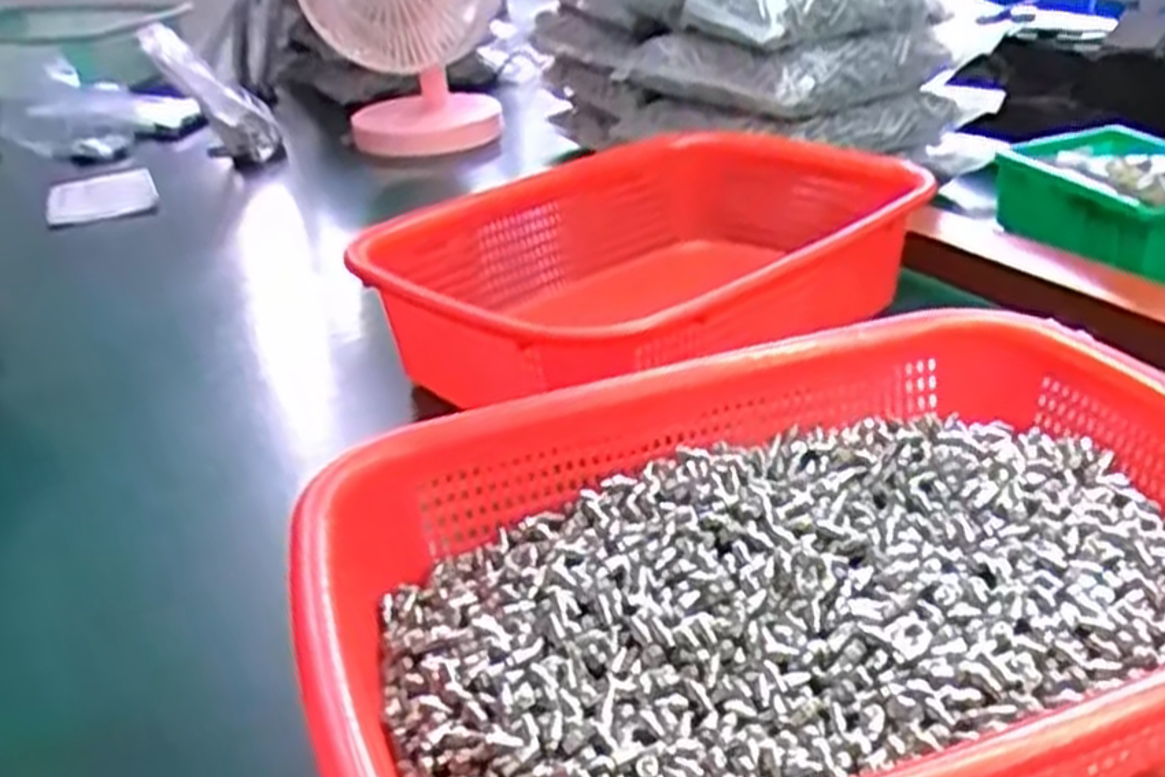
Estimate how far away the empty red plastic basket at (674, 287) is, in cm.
59.9
